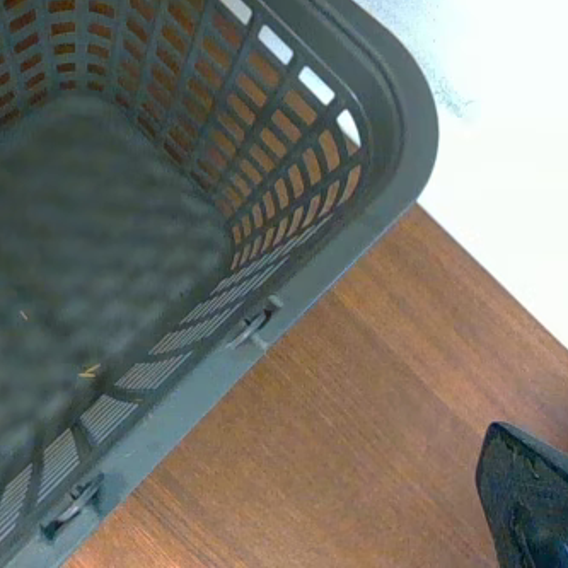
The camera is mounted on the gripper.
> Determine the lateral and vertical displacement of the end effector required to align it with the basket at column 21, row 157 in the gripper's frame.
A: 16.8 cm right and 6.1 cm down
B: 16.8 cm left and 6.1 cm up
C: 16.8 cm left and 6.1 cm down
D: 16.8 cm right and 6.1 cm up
C
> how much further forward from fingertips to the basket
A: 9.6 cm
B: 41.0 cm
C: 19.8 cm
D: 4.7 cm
B
